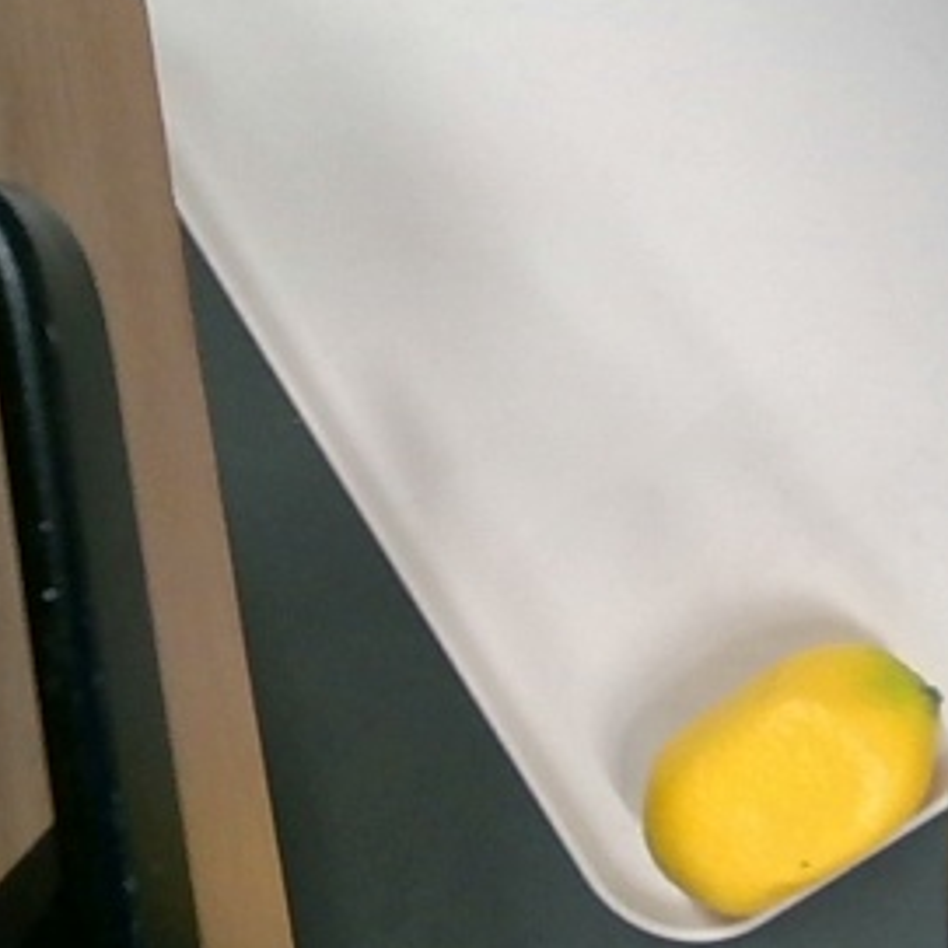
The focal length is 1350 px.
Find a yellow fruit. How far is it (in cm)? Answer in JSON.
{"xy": [806, 767], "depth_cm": 32.9}
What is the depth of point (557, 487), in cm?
38.8
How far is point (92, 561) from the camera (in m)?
0.125
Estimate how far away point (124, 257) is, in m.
0.248
